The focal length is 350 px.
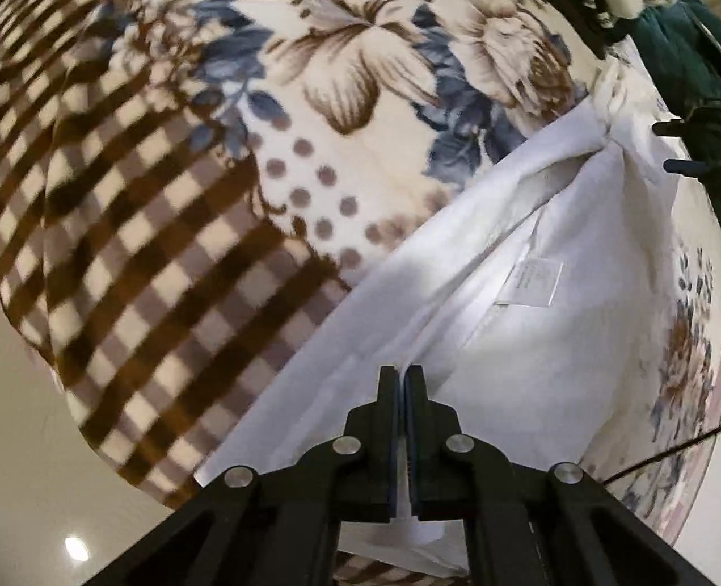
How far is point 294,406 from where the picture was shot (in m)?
0.17

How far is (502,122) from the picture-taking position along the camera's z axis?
0.755 ft

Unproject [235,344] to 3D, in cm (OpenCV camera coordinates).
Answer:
(-6.2, 2.5, 16.3)

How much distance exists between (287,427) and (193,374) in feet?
0.18

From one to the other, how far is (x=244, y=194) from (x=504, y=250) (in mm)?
153

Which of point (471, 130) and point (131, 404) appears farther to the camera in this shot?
point (471, 130)

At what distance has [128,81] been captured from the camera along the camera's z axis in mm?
141

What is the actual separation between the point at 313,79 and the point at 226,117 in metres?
0.06

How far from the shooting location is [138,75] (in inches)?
5.66

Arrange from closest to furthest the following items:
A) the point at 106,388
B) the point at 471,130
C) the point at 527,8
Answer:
the point at 106,388 → the point at 471,130 → the point at 527,8

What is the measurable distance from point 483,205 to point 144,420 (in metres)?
0.23

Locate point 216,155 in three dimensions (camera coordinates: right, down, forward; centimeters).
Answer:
(-7.7, -7.1, 16.2)

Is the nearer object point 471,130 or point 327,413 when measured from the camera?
point 327,413

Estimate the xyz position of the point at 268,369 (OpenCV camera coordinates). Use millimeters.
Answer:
(-47, 39, 168)

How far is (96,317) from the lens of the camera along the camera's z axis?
0.14 metres

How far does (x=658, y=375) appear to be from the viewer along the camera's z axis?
0.28 meters

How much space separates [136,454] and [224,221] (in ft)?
0.44

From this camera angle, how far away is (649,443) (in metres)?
0.27

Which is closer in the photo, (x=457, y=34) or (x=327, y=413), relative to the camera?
(x=327, y=413)

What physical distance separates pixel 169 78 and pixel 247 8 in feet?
0.26

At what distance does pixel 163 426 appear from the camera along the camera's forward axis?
149mm

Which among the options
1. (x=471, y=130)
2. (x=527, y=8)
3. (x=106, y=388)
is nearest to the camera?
(x=106, y=388)

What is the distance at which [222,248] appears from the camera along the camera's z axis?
163 mm
